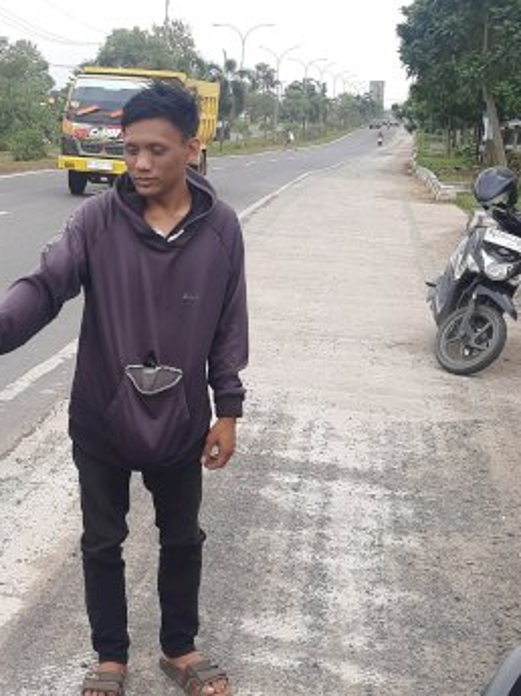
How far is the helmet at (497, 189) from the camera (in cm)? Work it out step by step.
Edge pixels: (472, 187), (517, 187)
Real span ≈ 30.5 cm
Span in pixels = 517 - 472 = 45 px
Focal length ≈ 1110 px
Distance from the camera = focal length * real span / span in pixels = 1110 * 30.5 / 45 = 752.3 cm
